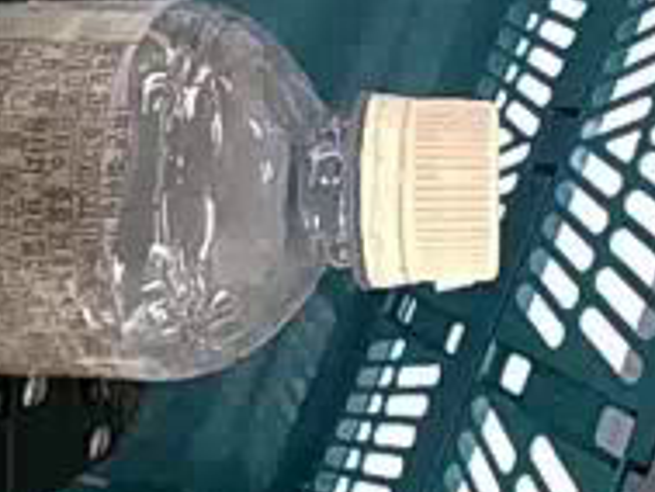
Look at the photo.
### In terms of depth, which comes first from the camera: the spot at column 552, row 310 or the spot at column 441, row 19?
the spot at column 552, row 310

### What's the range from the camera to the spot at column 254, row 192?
approximately 13.7 centimeters

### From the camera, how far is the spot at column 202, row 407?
approximately 36.2 centimeters

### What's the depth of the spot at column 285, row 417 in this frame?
approximately 37.6 centimeters

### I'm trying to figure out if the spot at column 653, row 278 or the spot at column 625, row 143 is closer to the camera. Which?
the spot at column 653, row 278

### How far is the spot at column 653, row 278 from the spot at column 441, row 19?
approximately 20.1 centimeters

